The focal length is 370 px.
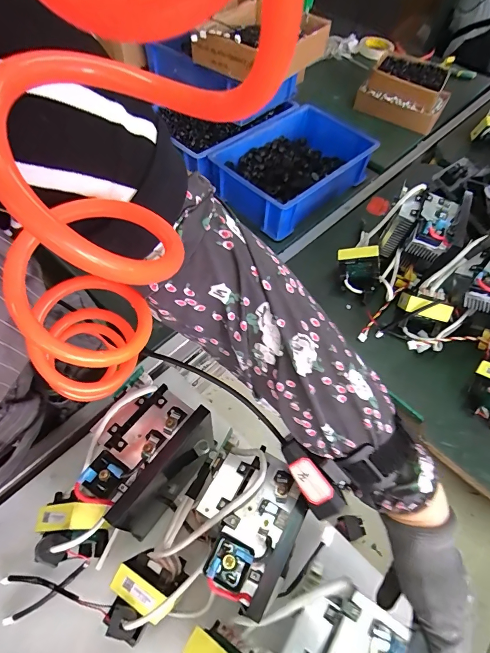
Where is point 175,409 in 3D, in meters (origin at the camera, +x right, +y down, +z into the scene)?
(-0.073, 0.088, 0.387)

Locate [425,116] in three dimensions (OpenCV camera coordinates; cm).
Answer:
(47.2, -54.9, 96.0)

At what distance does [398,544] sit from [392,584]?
0.310 feet

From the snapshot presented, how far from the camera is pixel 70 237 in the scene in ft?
0.325

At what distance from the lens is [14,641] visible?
389mm

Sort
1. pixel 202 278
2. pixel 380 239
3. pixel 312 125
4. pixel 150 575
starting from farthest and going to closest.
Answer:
pixel 312 125
pixel 380 239
pixel 150 575
pixel 202 278

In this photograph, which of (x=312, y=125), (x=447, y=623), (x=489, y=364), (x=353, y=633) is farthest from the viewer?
(x=312, y=125)

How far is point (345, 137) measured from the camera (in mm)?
797

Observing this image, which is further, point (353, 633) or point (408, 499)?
point (353, 633)

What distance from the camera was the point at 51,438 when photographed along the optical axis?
48.0 cm

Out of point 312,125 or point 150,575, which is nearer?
point 150,575

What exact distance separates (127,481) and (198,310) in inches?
8.03

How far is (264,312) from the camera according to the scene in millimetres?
234

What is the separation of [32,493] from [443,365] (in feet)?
1.952

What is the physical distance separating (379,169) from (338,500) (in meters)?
0.803

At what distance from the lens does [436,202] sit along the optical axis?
600 millimetres

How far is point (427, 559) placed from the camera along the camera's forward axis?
26.8 centimetres

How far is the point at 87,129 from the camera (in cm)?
16.1

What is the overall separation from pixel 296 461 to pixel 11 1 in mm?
318

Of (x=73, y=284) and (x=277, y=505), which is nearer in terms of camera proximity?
(x=73, y=284)

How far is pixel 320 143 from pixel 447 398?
24.55 inches

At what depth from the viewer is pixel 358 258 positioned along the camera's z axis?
608 mm

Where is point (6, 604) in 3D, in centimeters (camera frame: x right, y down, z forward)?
(-26.1, 30.4, 40.0)
